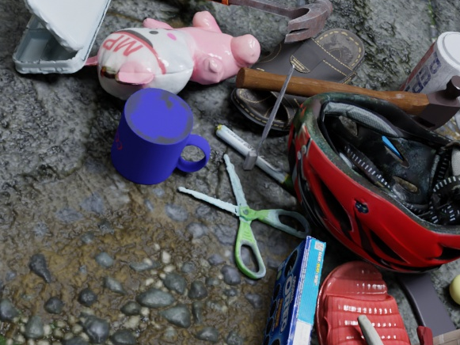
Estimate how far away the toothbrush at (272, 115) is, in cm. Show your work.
Edges: (294, 69), (245, 170)
Physical span parallel to the image plane: about 13.2 cm
Span in the image = sqrt((294 - 245)^2 + (170 - 69)^2) = 112 px
Focal length: about 730 px
Depth = focal length * physical span / span in the image = 730 * 13.2 / 112 = 86.0 cm
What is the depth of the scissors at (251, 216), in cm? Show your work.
Edges: (184, 187), (255, 279)
Physical span parallel to the image plane: about 14.1 cm
Span in the image = sqrt((255 - 184)^2 + (279 - 187)^2) = 116 px
Depth = focal length * physical span / span in the image = 730 * 14.1 / 116 = 88.7 cm
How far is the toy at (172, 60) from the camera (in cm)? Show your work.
Edges: (85, 64), (259, 42)
Physical span parallel to the image plane: about 22.2 cm
Span in the image = sqrt((259 - 85)^2 + (64 - 42)^2) = 175 px
Depth = focal length * physical span / span in the image = 730 * 22.2 / 175 = 92.6 cm
